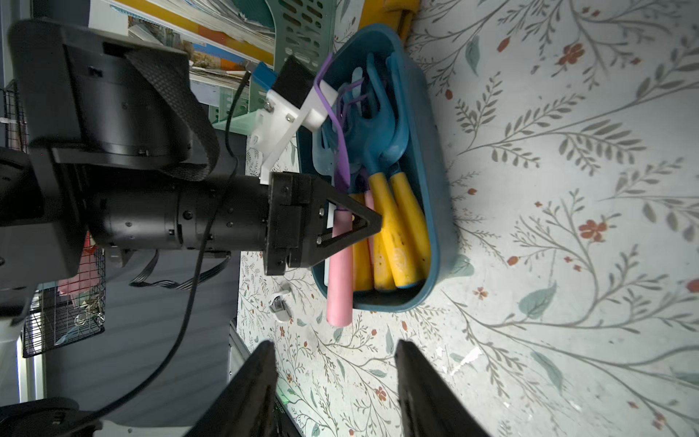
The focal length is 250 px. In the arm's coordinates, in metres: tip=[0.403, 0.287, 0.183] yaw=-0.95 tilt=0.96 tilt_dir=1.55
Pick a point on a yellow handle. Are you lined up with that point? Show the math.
Yellow handle: at (406, 270)
Going straight down, the gripper lands at: (494, 285)
Error right in the image ~ -0.055 m
Error up in the image ~ 0.010 m
Image right, in the arm's axes = (cos(yaw), sin(yaw)) = (cos(-0.95), sin(-0.95)) = (0.582, -0.813)
Image up, in the arm's axes = (-sin(yaw), cos(yaw)) = (0.813, 0.582)
Move = error right * image right + error up * image up = -0.055 * (0.582, -0.813) + 0.010 * (0.813, 0.582) = (-0.024, 0.051) m
Target = tip + move = (0.403, 0.287) + (-0.024, 0.051) = (0.379, 0.338) m
Length of the move = sqrt((-0.024)**2 + 0.051**2) = 0.056 m
Lined up (within 0.02 m)? 0.056 >= 0.02, so no
